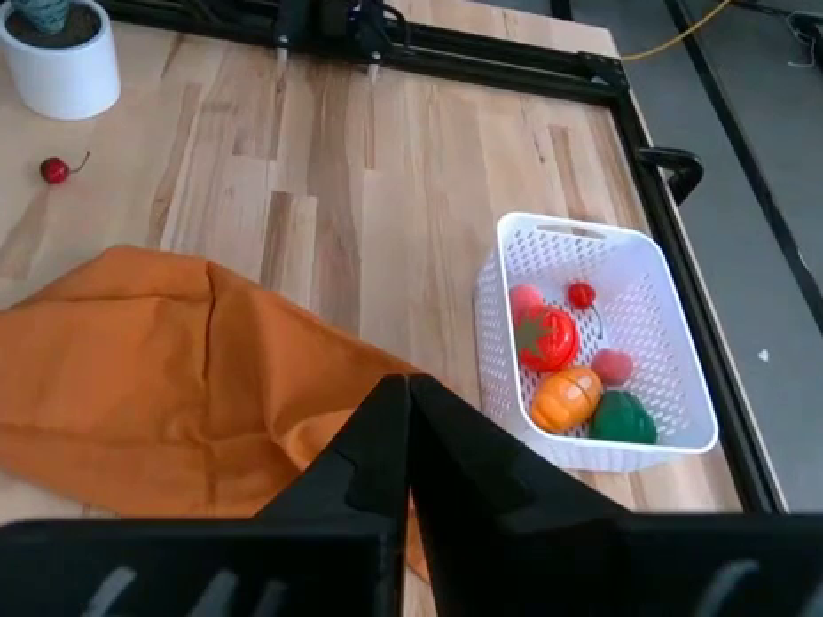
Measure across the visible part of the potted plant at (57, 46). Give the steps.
Actual size ≈ 8.9 cm
Opposite edges: (7, 55), (112, 37)
Size in the image = √((112 − 7)² + (55 − 37)²) = 107 px
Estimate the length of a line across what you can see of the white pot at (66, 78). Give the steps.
Actual size ≈ 8.9 cm
Opposite edges: (10, 65), (113, 50)
Size in the image = √((113 − 10)² + (65 − 50)²) = 104 px
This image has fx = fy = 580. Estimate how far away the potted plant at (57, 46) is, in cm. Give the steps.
Distance = focal length × actual size / size in the image = 580 × 8.9 / 107 = 48.2 cm
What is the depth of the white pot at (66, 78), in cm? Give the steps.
Distance = focal length × actual size / size in the image = 580 × 8.9 / 104 = 49.6 cm
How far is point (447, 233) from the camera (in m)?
0.562
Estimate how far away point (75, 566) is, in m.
0.036
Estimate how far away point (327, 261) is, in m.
0.515
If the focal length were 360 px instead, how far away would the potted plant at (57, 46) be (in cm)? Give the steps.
Distance = focal length × actual size / size in the image = 360 × 8.9 / 107 = 29.9 cm
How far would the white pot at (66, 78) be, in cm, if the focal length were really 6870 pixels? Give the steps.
Distance = focal length × actual size / size in the image = 6870 × 8.9 / 104 = 587.9 cm
